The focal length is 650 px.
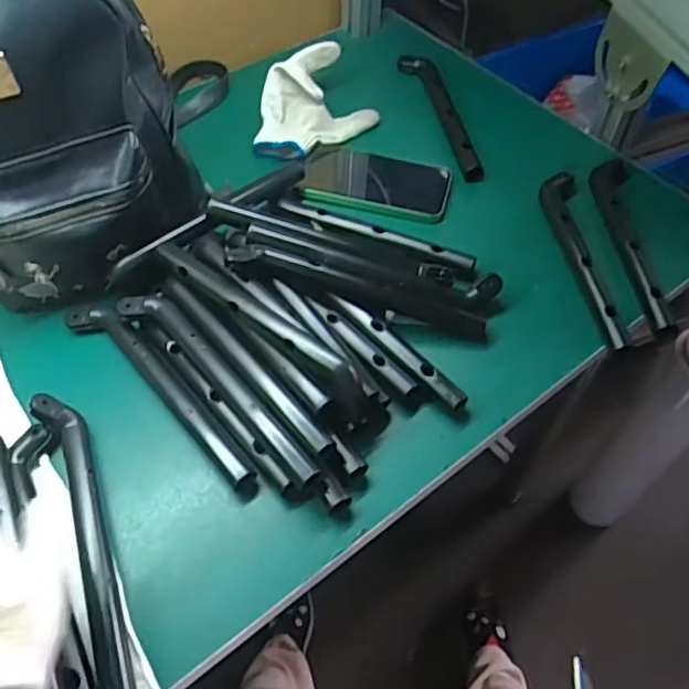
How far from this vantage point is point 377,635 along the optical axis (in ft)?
3.780

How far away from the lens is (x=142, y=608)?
18.43 inches

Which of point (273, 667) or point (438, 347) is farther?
point (273, 667)

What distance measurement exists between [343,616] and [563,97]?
1172mm

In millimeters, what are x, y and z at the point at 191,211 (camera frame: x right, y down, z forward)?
(-155, -135, 655)

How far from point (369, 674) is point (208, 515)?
2.512 ft

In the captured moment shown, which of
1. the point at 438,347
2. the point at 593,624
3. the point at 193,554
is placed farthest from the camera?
the point at 593,624

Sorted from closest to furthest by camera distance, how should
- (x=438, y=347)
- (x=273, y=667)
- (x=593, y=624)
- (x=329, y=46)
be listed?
1. (x=438, y=347)
2. (x=329, y=46)
3. (x=273, y=667)
4. (x=593, y=624)

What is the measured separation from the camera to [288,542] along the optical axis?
19.81 inches

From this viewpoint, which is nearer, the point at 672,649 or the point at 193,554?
the point at 193,554

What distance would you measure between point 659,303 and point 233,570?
0.456m

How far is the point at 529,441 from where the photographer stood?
115.5 cm

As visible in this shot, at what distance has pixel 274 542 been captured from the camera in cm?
50.3

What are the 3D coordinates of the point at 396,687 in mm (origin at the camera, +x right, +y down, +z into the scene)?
(89, 581, 1095)

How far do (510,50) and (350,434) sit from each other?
1196 millimetres

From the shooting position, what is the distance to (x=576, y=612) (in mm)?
1317

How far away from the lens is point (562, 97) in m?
1.425

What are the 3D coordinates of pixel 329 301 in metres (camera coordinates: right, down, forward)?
(-0.014, -0.040, 0.606)

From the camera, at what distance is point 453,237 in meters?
0.690

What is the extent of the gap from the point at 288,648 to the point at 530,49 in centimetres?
128.3

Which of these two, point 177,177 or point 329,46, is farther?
point 329,46

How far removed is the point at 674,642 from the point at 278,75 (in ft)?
3.966

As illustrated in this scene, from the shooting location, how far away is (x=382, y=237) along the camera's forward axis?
0.666m
